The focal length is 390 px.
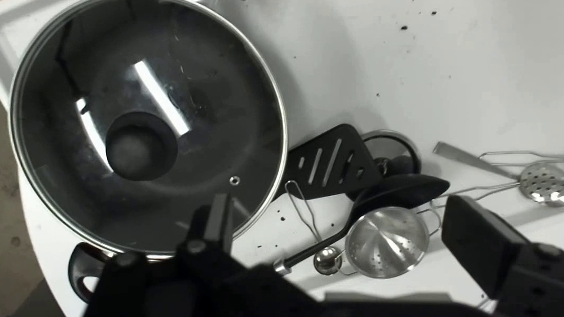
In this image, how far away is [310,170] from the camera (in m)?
0.45

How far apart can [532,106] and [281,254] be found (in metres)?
0.34

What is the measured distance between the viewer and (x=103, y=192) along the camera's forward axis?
1.377 ft

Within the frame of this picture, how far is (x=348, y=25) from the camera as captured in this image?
1.342 ft

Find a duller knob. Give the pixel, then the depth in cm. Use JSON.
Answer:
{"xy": [141, 148], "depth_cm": 29.1}

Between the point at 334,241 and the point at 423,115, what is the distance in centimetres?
18.1

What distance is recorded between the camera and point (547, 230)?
464 millimetres

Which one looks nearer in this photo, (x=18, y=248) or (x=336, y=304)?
(x=336, y=304)

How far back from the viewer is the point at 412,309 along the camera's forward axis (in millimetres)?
94

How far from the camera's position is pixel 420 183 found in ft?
1.35

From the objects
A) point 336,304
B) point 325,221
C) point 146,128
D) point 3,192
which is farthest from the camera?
point 3,192

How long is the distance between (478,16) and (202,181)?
1.082ft

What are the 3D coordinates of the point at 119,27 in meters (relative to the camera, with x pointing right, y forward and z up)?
(-0.151, 0.354, 0.121)

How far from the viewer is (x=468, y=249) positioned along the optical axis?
5.71 inches

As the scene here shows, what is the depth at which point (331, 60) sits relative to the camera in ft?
1.38

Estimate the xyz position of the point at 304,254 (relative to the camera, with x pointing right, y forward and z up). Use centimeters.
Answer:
(2.9, 49.7, -12.4)

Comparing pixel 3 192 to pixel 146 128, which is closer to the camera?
pixel 146 128

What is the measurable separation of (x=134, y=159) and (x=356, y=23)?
264 millimetres
